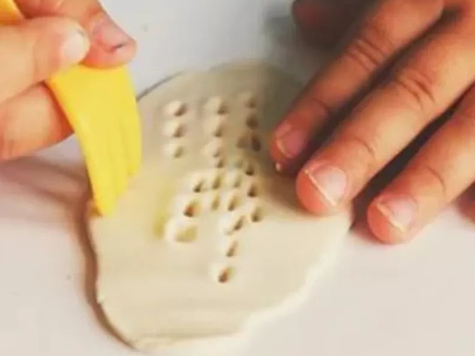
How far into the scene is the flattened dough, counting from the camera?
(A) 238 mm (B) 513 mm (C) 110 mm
(B) 513 mm
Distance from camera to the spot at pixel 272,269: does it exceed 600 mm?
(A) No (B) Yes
(A) No
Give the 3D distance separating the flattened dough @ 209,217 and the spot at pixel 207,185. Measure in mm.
13 mm
